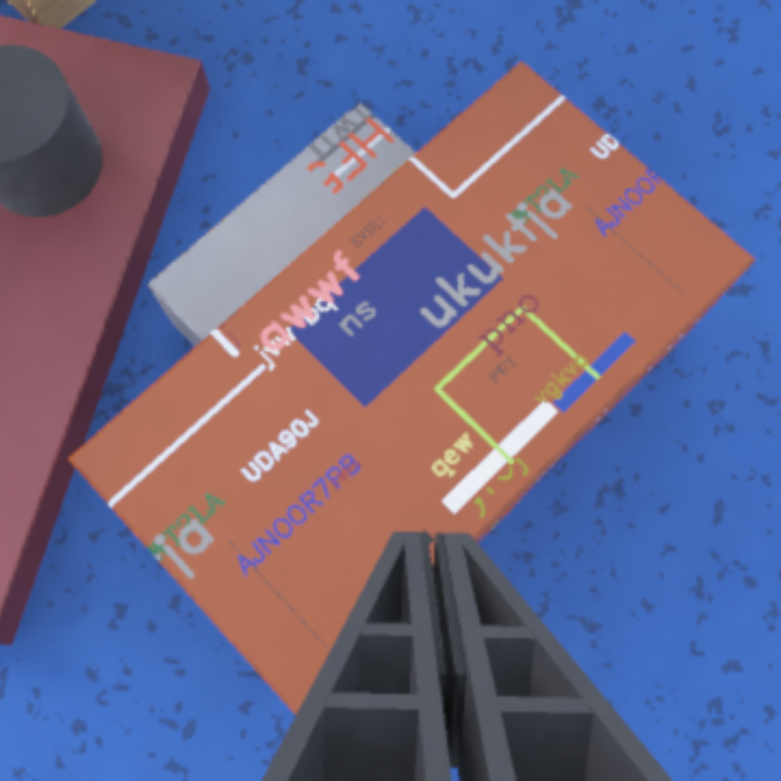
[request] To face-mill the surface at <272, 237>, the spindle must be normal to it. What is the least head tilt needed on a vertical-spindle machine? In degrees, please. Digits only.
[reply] 0
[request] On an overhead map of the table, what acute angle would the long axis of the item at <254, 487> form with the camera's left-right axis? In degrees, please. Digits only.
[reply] 44
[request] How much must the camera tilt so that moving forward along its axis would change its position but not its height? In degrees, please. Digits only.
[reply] 74
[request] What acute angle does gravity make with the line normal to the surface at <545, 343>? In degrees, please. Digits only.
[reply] 0
